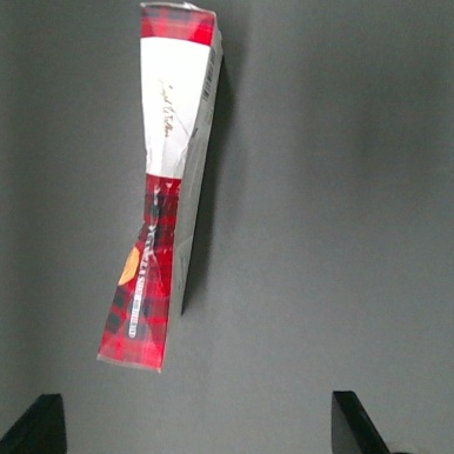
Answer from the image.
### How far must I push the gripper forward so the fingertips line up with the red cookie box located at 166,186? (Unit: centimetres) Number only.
10.5

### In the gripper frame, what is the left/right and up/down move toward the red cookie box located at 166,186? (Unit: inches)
0.8 left; 2.8 up

